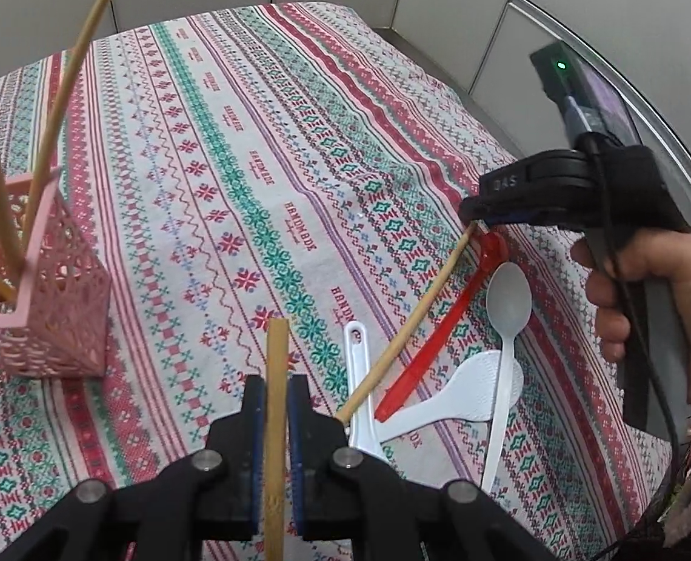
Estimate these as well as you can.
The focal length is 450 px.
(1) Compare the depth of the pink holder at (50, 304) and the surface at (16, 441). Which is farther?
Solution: The surface at (16, 441) sits farther back.
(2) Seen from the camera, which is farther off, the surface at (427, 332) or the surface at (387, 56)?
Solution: My answer is the surface at (387, 56).
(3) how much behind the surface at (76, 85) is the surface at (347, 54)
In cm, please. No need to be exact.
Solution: Looks like 10 centimeters.
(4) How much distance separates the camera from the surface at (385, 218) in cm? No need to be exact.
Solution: About 28 centimeters.
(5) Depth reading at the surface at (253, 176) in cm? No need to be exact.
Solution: The depth is 28 centimeters.
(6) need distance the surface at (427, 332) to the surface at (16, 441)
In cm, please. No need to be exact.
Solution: roughly 26 centimeters
